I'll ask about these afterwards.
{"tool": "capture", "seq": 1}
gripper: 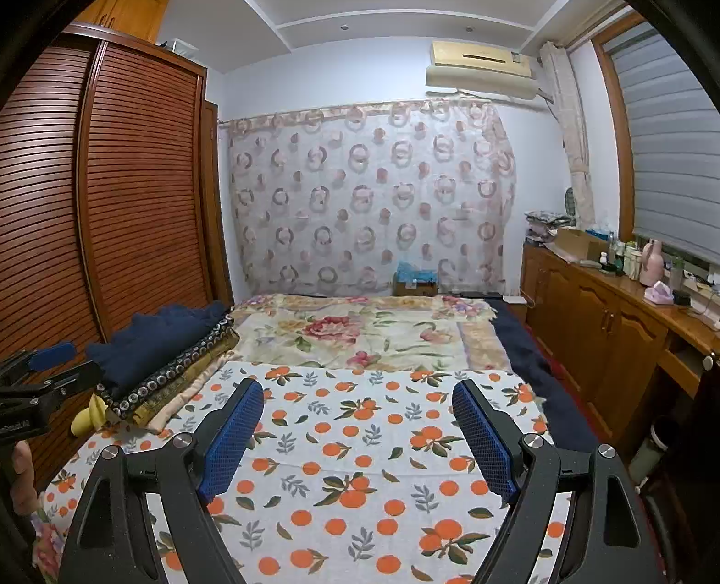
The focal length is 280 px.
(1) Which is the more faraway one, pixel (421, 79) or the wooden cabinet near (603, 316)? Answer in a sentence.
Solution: Comparing pixel (421, 79) with the wooden cabinet near (603, 316), the object at greater depth is pixel (421, 79).
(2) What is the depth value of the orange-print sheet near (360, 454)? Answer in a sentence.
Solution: Measured from the camera, the orange-print sheet near (360, 454) is 35.3 centimeters away.
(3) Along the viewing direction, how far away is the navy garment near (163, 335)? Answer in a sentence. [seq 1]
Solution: The navy garment near (163, 335) has a depth from the camera of 48.2 centimeters.
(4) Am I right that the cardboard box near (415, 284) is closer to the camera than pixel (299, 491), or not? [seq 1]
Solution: No
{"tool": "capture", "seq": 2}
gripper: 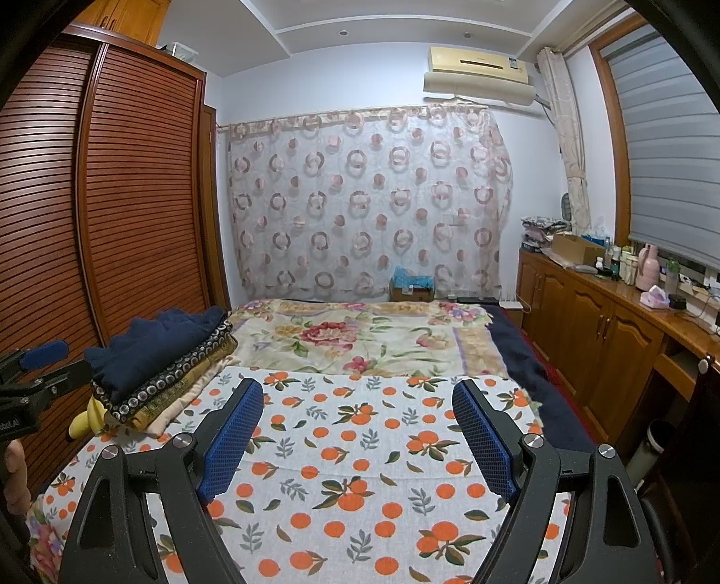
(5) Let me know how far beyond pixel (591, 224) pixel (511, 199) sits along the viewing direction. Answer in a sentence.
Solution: The camera's distance to pixel (511, 199) is greater than its distance to pixel (591, 224) by 41.7 centimeters.
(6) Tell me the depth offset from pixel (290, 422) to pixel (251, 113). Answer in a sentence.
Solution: Behind pixel (290, 422), at a greater camera distance, sits pixel (251, 113), by 152.8 centimeters.
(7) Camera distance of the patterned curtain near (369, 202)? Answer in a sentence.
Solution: The estimated depth of the patterned curtain near (369, 202) from the camera is 206.8 centimeters.
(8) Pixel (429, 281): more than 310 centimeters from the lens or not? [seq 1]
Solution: No
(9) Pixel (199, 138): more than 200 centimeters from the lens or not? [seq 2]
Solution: No
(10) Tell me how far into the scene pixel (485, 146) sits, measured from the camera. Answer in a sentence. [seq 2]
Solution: The camera sees pixel (485, 146) at a depth of 178.4 centimeters.
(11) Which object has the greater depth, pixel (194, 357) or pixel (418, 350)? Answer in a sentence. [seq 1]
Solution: Checking pixel (194, 357) against pixel (418, 350), the farther from the camera turns out to be pixel (418, 350).
